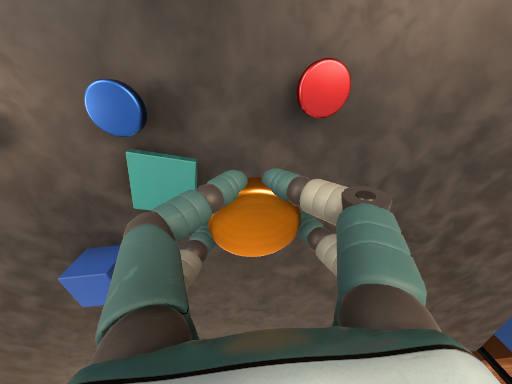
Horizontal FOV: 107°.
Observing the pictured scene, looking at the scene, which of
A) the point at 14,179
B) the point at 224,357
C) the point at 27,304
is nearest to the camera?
the point at 224,357

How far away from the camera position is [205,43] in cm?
19.9

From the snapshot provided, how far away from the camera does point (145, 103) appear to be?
0.729 feet

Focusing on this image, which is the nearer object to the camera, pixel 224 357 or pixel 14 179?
pixel 224 357

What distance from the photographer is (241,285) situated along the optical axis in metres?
0.391

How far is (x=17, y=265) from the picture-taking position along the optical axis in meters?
0.330

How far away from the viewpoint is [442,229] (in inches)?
13.70

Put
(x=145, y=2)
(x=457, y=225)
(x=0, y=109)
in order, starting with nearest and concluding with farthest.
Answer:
(x=145, y=2)
(x=0, y=109)
(x=457, y=225)

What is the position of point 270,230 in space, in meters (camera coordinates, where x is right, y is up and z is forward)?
(0.009, -0.025, 0.121)

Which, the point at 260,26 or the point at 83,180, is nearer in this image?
the point at 260,26

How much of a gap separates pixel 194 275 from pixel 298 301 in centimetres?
40.4

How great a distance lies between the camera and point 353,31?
0.201 m

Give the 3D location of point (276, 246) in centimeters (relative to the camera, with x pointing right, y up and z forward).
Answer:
(1.4, -3.8, 13.0)

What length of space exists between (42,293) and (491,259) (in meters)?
0.912

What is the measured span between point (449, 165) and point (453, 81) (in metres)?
0.121

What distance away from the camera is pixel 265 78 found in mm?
217

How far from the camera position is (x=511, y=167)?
0.962 ft

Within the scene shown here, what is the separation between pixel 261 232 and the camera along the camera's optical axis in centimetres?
12.1

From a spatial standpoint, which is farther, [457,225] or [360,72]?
[457,225]

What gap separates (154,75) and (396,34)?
0.879 feet

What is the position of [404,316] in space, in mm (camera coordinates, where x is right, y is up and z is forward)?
(29, -24, 37)

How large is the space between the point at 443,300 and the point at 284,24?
66.9 cm

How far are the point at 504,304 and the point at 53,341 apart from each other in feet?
3.692
